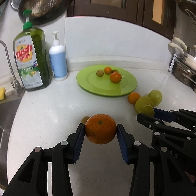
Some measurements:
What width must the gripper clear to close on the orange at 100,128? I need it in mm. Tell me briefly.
40 mm

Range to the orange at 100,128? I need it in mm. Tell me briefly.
Around 104 mm.

